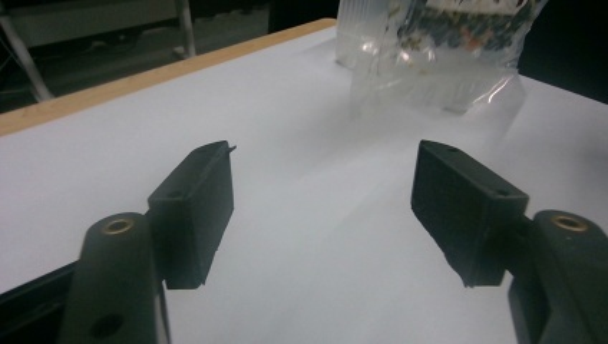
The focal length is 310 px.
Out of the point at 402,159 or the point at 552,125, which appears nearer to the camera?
the point at 402,159

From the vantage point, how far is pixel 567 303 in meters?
0.051

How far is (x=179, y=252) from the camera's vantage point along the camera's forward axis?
0.249 ft

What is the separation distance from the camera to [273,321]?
7.75 inches

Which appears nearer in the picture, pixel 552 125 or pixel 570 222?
pixel 570 222

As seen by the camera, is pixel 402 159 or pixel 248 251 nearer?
pixel 248 251

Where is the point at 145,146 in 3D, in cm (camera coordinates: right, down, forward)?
(-15.3, -2.4, 30.0)

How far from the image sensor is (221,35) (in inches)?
78.37

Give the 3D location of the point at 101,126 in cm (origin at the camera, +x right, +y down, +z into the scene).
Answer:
(-20.6, -4.6, 31.4)

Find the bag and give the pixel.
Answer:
[438,50]

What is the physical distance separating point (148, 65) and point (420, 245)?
176.5 centimetres

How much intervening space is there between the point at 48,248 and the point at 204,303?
119 mm

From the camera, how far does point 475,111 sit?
42.6 centimetres

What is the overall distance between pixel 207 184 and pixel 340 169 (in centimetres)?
23.6

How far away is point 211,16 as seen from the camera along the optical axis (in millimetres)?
2150

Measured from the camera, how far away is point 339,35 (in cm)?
45.2

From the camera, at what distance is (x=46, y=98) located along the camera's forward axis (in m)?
1.334

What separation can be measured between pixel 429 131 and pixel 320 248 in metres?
0.224
